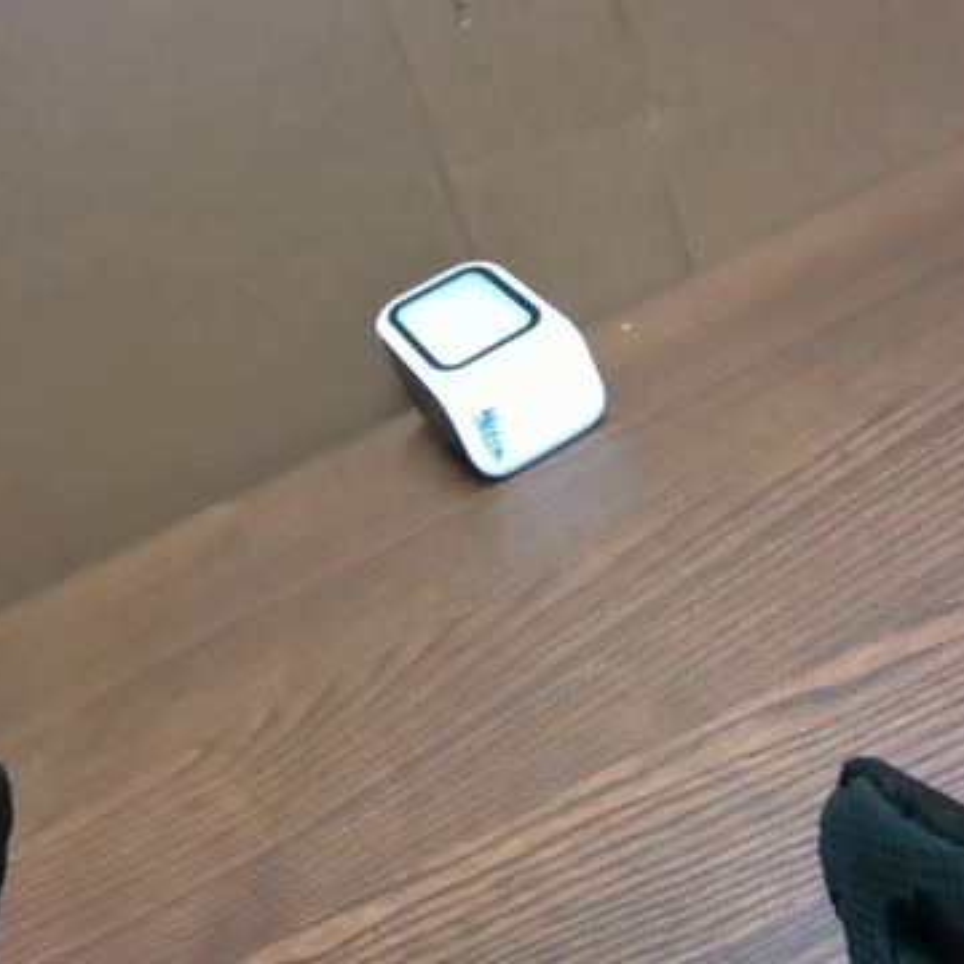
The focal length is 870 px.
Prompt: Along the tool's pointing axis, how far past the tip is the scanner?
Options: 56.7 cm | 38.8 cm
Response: 38.8 cm

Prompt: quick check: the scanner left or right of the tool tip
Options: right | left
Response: right

